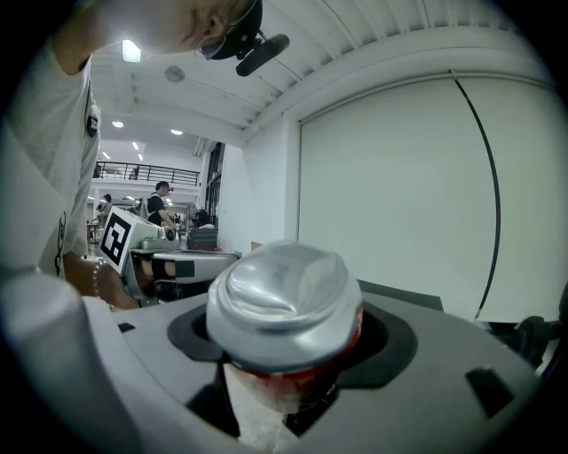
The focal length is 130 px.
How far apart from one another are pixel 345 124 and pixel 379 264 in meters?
1.31

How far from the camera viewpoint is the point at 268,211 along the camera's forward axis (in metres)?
1.61

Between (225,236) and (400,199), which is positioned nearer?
(400,199)

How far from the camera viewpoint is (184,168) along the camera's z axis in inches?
222.43

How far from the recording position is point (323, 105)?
3.813 feet

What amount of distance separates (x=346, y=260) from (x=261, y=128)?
2.09 metres

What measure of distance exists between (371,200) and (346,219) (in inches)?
10.27

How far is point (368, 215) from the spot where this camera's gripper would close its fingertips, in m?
1.10

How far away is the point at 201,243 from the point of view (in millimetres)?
2064

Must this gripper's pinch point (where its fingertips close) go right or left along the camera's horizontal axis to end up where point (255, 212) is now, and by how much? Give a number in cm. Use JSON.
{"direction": "left", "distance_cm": 41.8}

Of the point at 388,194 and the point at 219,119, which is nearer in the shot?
the point at 388,194

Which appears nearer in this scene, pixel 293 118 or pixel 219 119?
pixel 293 118

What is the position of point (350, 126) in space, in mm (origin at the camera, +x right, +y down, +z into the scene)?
(613, -936, 1037)

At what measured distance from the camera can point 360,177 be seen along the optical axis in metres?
1.01

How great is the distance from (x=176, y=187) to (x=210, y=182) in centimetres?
238.0

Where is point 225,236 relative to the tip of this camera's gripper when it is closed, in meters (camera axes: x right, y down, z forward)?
(-1.264, 0.196, 2.606)

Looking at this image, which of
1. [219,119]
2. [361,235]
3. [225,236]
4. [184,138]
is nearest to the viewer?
[361,235]

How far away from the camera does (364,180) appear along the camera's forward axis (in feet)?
3.25

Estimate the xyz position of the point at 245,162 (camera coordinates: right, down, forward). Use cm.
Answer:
(-68.1, -105.0, 210.6)

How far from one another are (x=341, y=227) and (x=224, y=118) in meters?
2.34

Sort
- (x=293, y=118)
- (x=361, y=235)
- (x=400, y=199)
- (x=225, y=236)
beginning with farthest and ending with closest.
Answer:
1. (x=225, y=236)
2. (x=293, y=118)
3. (x=361, y=235)
4. (x=400, y=199)

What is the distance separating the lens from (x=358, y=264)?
3.375 ft

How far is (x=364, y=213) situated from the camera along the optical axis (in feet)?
3.28

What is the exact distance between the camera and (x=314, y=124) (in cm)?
132.2

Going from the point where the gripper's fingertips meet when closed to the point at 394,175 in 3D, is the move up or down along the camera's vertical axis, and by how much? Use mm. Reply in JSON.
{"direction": "up", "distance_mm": 425}

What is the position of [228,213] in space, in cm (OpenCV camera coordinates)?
(-115.8, -23.1, 259.8)

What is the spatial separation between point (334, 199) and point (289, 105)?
127.3cm
